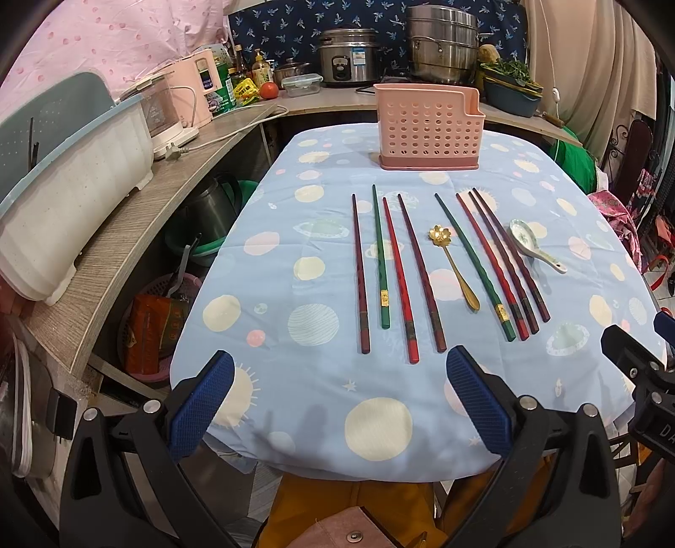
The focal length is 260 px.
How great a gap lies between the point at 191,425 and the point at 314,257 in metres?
0.245

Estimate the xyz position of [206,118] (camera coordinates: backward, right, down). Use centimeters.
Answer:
(-61.5, -40.4, -47.5)

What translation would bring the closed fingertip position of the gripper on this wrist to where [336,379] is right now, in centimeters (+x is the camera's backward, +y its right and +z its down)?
(-7.5, -0.1, 5.4)

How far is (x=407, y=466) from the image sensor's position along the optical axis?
15.3 centimetres

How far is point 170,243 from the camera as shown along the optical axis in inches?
24.05

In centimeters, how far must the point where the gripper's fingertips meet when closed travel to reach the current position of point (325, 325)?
11.2

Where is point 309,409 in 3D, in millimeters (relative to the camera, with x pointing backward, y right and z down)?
(-190, -23, 111)

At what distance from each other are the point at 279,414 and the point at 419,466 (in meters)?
0.122

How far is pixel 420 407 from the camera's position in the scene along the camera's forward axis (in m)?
0.180

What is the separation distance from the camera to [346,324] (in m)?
0.239

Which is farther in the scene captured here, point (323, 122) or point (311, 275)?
point (323, 122)

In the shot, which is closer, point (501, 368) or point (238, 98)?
point (501, 368)

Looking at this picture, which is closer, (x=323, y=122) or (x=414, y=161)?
(x=414, y=161)

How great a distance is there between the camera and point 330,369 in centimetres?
21.2

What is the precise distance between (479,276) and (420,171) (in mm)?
230

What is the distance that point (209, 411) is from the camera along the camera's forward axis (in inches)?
3.14

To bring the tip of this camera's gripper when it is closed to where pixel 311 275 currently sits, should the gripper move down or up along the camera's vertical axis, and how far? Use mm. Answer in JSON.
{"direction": "up", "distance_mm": 33}

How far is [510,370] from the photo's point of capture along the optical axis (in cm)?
18.3

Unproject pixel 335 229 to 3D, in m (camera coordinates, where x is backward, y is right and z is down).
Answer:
(-0.328, -0.004, -0.056)

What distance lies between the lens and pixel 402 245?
297 mm

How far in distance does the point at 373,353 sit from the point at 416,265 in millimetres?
112

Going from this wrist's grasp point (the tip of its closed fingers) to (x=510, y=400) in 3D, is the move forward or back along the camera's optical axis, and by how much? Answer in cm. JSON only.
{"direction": "back", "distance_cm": 6.7}

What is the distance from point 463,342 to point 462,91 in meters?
0.422

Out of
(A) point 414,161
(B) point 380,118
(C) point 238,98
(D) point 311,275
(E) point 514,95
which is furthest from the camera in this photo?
(C) point 238,98

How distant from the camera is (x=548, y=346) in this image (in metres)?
0.188

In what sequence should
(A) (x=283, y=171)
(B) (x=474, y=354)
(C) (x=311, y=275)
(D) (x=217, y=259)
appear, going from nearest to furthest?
1. (B) (x=474, y=354)
2. (C) (x=311, y=275)
3. (D) (x=217, y=259)
4. (A) (x=283, y=171)

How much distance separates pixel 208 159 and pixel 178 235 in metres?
0.332
